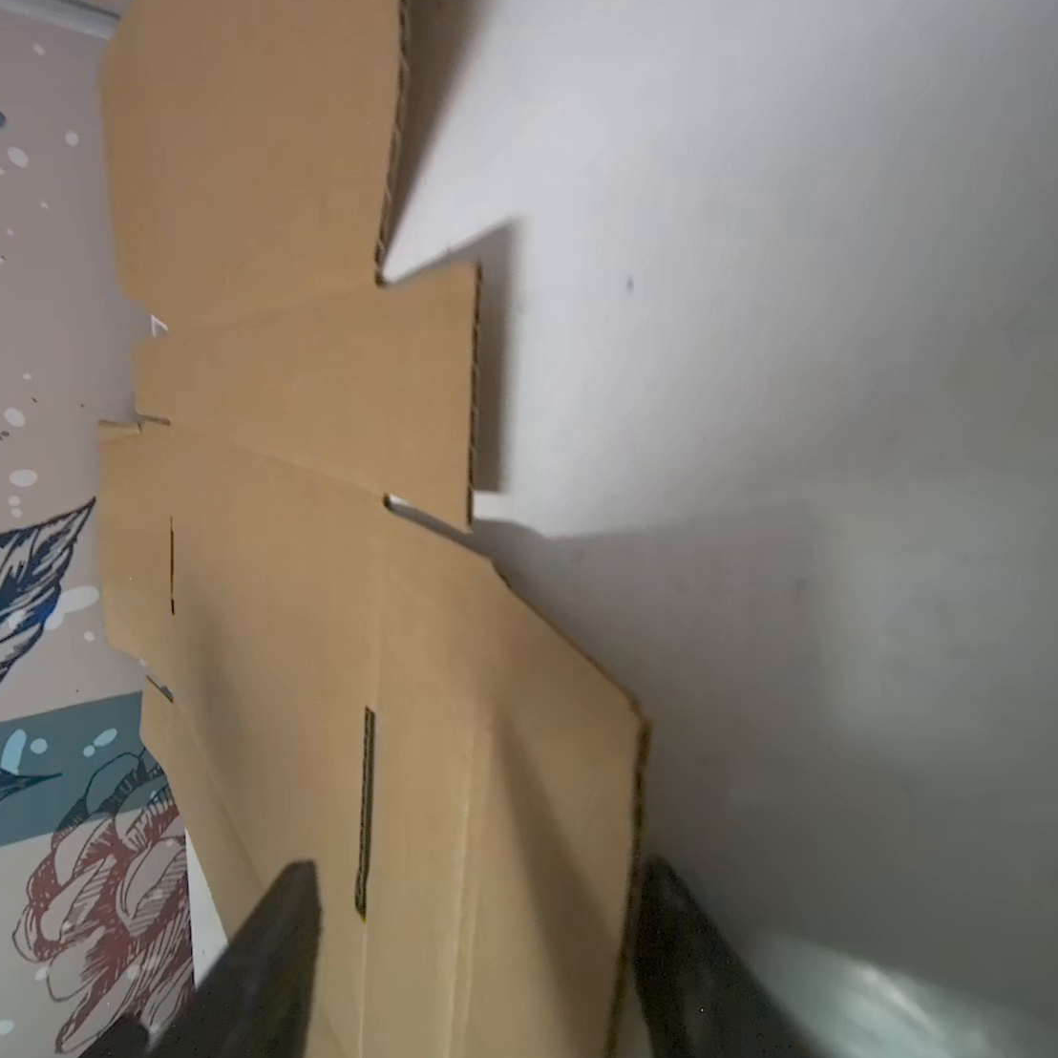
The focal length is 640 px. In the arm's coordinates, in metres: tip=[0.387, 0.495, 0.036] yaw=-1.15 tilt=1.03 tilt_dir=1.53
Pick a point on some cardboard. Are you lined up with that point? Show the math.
Cardboard: at (382, 730)
Spot straight below the gripper: (580, 854)
Error right in the image: about -0.072 m
Error up in the image: about -0.002 m
Image right, in the arm's axes = (cos(yaw), sin(yaw)) = (cos(-1.15), sin(-1.15)) = (0.408, -0.913)
Image up, in the arm's axes = (-sin(yaw), cos(yaw)) = (0.913, 0.408)
Move = error right * image right + error up * image up = -0.072 * (0.408, -0.913) + (-0.002) * (0.913, 0.408) = (-0.031, 0.065) m
New position = tip + move = (0.387, 0.495) + (-0.031, 0.065) = (0.356, 0.560) m
Length of the move = sqrt((-0.031)^2 + 0.065^2) = 0.072 m
Lined up (within 0.02 m)? 0.072 >= 0.02, so no
